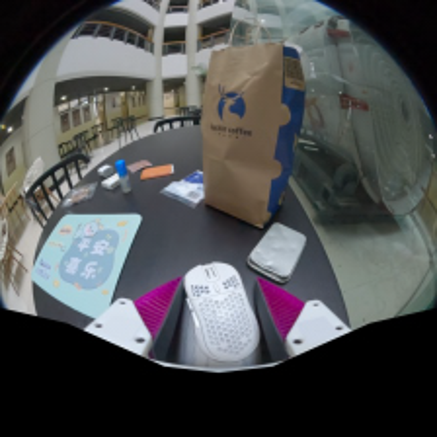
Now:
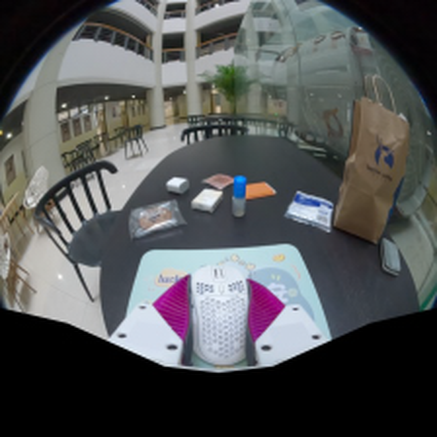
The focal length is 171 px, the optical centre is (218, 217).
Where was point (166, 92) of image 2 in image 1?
[166, 84]
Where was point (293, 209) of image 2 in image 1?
[171, 186]
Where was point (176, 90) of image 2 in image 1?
[176, 82]
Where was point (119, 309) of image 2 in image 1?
[42, 246]
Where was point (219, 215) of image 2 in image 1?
[113, 192]
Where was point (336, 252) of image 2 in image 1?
[180, 226]
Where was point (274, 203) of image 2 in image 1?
[161, 182]
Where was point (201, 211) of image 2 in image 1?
[107, 189]
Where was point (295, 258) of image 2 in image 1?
[133, 225]
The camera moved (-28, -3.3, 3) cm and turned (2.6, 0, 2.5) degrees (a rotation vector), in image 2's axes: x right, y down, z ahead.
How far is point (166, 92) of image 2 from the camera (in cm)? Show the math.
Same point in image 1: (166, 84)
Lens distortion: too large to triangulate
Estimated depth ≈ 607.2 cm
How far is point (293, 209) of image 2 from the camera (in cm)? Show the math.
Same point in image 1: (171, 186)
Lens distortion: too large to triangulate
Estimated depth ≈ 35.8 cm
